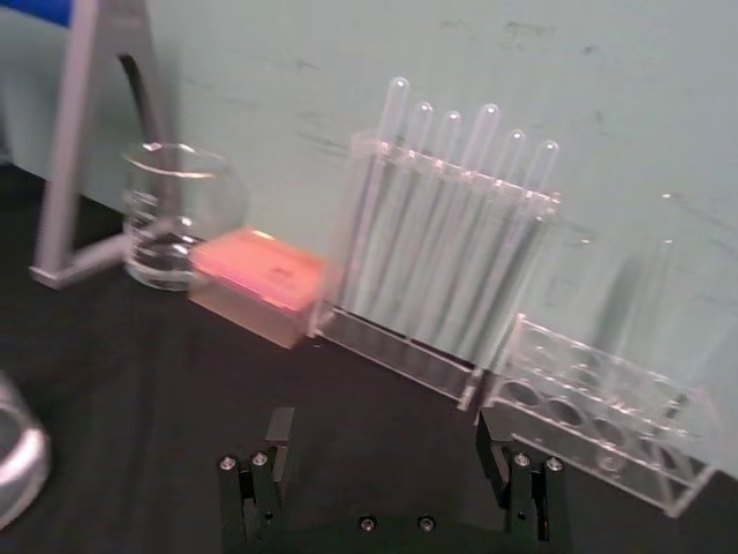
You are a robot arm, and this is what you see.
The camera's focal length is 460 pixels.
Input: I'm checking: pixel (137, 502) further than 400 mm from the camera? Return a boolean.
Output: false
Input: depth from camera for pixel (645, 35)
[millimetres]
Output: 305 mm, roughly.
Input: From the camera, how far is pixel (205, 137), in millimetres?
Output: Close to 471 mm.
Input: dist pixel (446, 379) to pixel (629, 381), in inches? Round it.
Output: ~6 in
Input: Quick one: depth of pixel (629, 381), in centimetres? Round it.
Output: Looks like 38 cm.
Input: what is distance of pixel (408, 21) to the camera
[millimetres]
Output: 358 mm.
